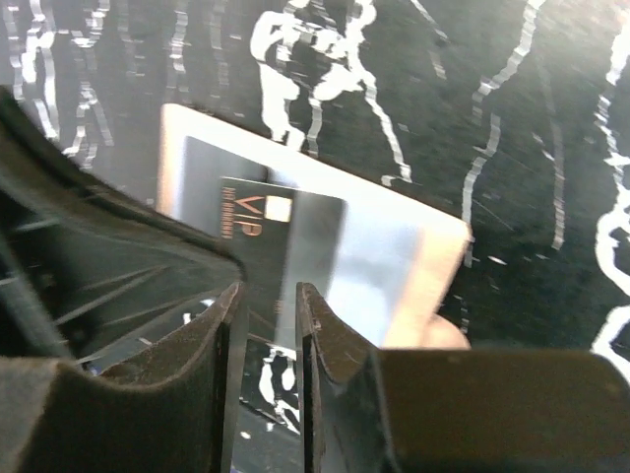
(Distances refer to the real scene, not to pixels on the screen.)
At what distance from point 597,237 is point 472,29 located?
0.077 meters

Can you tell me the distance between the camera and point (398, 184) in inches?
6.63

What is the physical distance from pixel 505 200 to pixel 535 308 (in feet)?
0.132

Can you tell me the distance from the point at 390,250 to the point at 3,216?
13.8cm

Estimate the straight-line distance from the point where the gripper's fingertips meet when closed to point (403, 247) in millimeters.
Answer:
56

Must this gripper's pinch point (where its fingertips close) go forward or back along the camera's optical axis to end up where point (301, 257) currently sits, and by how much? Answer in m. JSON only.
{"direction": "forward", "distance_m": 0.043}

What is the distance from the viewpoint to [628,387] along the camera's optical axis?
3.4 centimetres

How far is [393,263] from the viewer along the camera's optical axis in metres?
0.173

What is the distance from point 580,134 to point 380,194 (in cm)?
6.8

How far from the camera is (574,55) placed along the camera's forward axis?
0.421ft

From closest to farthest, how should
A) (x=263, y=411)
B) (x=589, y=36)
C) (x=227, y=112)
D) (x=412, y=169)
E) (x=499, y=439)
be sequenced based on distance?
(x=499, y=439) → (x=589, y=36) → (x=412, y=169) → (x=227, y=112) → (x=263, y=411)

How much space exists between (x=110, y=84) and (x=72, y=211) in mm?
134

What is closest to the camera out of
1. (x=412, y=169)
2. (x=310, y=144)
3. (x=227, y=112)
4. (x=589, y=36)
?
(x=589, y=36)

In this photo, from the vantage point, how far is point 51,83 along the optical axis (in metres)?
0.281

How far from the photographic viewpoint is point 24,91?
0.304m

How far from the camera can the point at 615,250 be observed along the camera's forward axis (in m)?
0.137

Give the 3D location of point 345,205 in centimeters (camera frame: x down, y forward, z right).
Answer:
(-1.3, 17.7, 1.2)

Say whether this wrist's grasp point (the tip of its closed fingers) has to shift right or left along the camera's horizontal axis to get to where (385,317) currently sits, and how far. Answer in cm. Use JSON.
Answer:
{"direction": "right", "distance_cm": 4.6}

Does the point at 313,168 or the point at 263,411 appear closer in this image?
the point at 313,168

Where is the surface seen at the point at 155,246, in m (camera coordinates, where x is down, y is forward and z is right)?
(0.004, 0.170, -0.065)

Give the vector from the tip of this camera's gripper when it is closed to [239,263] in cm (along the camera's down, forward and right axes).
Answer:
(-0.7, 4.9, -1.9)

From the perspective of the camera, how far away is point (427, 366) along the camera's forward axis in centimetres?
3.4

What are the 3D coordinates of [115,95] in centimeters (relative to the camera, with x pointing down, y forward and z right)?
(-8.4, 24.7, -11.9)

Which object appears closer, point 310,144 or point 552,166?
point 552,166

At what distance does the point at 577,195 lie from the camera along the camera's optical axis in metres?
0.138

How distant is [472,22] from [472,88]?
2.0cm

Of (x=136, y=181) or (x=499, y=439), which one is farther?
(x=136, y=181)
